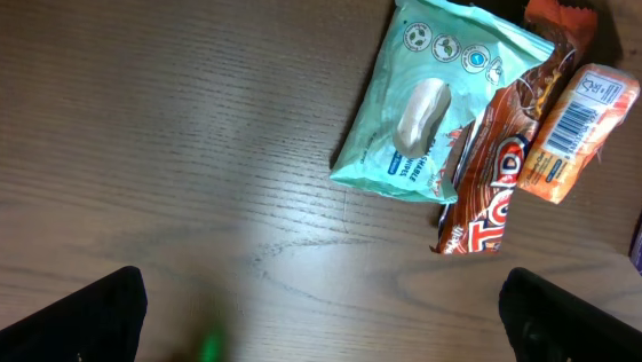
Input: Suppose the robot is aiming for the teal packet located at column 454, row 53 but is positioned above the orange packet located at column 600, row 94 by mistake. To fix this, should it move left or right?
Output: Left.
Input: To grab the orange packet located at column 600, row 94, should the operator jog the gripper to the left or right, as seen in the camera image?
Output: Right.
Input: If the hand sits mid-frame, which side of it, right or left, has less room to spare because of the teal packet located at column 454, row 53?
Output: Right.
